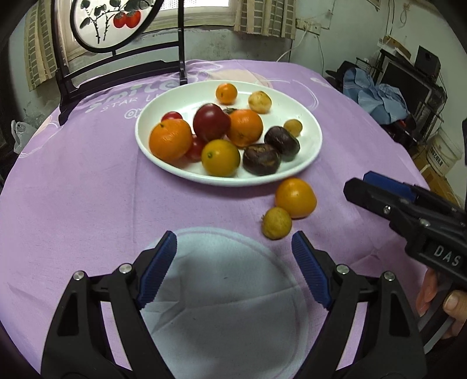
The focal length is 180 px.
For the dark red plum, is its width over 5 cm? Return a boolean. False
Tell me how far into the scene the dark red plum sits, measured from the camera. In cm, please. Around 16.4 cm.
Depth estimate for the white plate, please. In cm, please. Around 19.5 cm.
